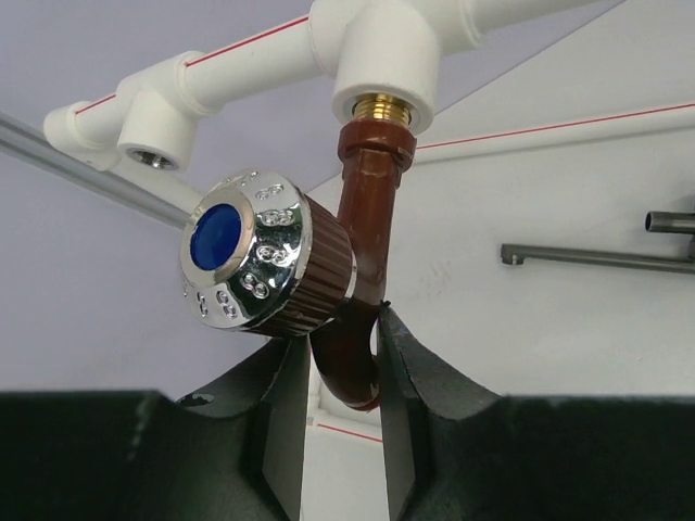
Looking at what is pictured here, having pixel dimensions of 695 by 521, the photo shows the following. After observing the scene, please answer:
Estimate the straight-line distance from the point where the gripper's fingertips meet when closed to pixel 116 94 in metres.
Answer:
0.210

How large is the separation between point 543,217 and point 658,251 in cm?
11.8

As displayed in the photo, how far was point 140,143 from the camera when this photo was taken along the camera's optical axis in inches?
8.89

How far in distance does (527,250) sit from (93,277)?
51.5 cm

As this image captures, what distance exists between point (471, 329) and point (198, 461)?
0.482 m

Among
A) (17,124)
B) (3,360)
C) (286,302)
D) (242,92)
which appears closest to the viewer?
(286,302)

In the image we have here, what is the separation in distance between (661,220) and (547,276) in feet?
0.391

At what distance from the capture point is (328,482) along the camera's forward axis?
0.538 metres

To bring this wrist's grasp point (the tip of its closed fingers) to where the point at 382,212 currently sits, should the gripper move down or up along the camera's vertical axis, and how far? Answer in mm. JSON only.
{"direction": "up", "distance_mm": 36}

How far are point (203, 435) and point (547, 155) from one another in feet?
1.808

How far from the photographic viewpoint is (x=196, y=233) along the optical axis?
9.8cm

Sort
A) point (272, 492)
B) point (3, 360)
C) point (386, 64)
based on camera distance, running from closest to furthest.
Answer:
point (272, 492) → point (386, 64) → point (3, 360)

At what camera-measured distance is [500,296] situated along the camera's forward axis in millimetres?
492

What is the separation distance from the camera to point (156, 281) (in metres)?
0.601

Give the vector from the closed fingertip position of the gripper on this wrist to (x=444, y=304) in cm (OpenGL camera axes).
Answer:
(11.8, -2.9, -37.6)

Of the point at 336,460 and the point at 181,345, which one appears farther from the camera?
the point at 181,345

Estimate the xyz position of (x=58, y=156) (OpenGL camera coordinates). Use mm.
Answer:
(-358, 135, -516)

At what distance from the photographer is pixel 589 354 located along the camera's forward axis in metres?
0.427

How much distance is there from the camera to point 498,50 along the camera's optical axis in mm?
543

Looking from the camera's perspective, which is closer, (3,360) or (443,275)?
(3,360)

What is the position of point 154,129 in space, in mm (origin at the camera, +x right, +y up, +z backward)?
(-105, 74, -227)

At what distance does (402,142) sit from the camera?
146 millimetres

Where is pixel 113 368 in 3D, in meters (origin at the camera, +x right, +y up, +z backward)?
(-0.279, -0.119, -0.496)

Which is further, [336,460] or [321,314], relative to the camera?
[336,460]

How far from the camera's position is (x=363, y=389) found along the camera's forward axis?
13.9 centimetres

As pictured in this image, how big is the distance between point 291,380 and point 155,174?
12.95 inches

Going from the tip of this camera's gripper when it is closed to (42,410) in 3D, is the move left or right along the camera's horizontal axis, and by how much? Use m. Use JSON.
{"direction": "left", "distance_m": 0.023}
